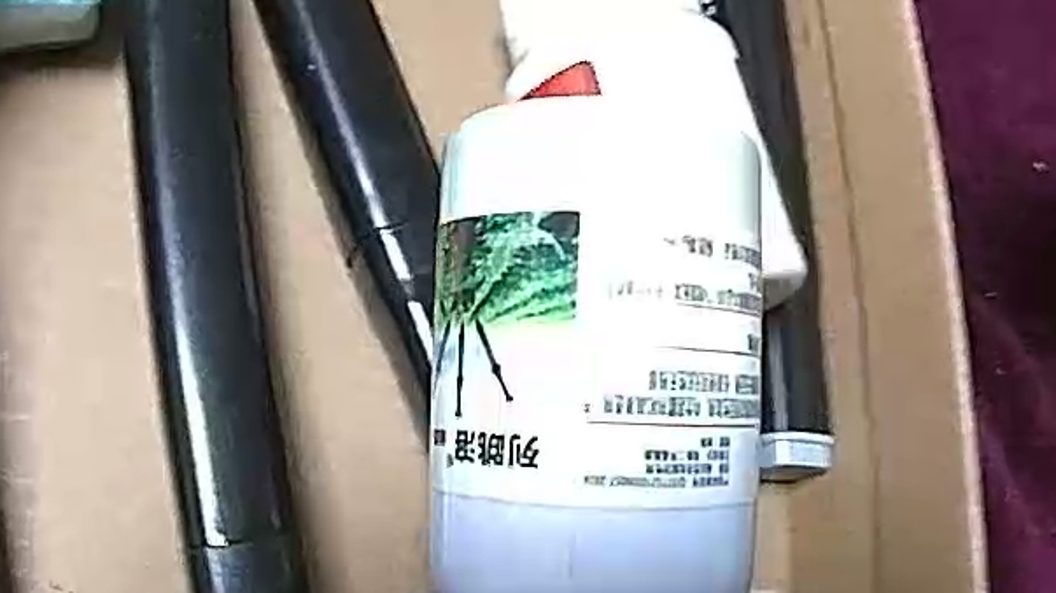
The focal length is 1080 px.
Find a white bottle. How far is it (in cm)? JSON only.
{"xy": [596, 296], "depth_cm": 9.7}
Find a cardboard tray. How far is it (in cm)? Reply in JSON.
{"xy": [100, 550], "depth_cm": 12.3}
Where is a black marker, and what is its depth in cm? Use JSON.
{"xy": [226, 446], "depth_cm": 12.1}
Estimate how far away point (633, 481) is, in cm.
9.6
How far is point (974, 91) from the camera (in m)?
0.219
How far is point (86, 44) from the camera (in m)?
0.137
